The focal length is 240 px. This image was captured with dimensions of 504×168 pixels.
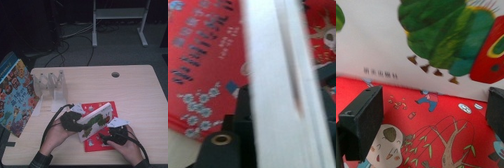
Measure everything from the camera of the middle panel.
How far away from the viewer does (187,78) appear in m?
0.186

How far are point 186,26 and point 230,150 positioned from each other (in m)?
0.159

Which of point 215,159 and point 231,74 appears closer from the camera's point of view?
point 215,159

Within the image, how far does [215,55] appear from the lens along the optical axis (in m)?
0.196

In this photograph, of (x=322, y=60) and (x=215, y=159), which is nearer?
(x=215, y=159)

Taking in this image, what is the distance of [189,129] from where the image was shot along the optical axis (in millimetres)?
172

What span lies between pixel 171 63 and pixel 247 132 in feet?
0.429

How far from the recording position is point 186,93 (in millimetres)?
182

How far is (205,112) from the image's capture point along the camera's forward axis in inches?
7.00

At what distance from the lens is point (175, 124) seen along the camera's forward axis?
6.79 inches

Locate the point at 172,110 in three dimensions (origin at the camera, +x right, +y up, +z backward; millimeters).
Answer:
(-58, -20, -176)

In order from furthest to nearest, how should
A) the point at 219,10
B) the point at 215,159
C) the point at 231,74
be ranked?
1. the point at 219,10
2. the point at 231,74
3. the point at 215,159

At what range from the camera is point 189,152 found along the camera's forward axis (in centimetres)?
17.6

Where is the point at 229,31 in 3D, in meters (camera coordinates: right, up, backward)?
(-0.019, 0.046, -0.206)

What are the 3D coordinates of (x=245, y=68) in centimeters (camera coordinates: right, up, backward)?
(-0.6, 1.3, -19.4)

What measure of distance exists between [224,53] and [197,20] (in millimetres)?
40

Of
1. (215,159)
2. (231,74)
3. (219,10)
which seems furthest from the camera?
(219,10)

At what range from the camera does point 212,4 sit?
8.44 inches

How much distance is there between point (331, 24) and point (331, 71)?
0.076 metres

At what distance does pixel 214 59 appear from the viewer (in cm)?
19.5

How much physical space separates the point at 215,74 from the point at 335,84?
93 mm
